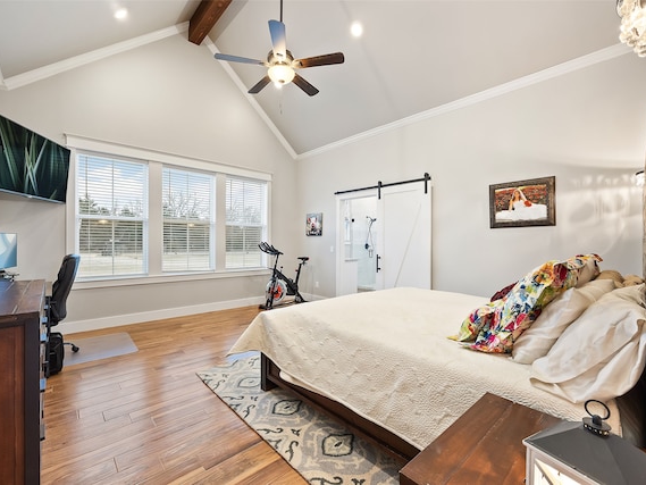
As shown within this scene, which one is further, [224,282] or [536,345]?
[224,282]

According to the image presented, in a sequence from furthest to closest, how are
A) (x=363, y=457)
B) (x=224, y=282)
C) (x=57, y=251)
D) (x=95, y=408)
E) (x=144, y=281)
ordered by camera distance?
(x=224, y=282) → (x=144, y=281) → (x=57, y=251) → (x=95, y=408) → (x=363, y=457)

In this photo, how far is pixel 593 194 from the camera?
3.01 metres

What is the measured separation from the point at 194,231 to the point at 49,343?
2.64m

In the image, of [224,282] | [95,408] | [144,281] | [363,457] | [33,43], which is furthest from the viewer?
[224,282]

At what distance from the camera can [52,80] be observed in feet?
11.6

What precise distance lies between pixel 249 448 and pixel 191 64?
540 centimetres

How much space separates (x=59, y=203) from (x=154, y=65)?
246cm

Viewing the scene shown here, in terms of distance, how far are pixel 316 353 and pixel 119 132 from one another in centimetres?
422

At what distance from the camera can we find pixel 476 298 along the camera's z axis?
2.90 meters

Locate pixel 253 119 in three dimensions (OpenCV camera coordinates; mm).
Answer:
(-1341, -2350, 5524)

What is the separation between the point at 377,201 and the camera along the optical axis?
494 centimetres

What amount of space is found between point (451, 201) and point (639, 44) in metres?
2.59

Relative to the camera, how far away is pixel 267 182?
581cm

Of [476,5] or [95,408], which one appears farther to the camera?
[476,5]

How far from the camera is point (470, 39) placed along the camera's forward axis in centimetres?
331

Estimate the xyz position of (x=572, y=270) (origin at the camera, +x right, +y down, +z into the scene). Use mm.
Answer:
(1202, 137, 1456)

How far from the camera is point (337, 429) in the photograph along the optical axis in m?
1.92

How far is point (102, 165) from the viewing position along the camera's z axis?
3.98 m

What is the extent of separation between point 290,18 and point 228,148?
2221 mm

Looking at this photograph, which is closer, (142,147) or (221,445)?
(221,445)

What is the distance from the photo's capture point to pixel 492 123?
12.1 ft

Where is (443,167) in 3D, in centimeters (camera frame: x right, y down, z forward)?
(165, -104, 410)
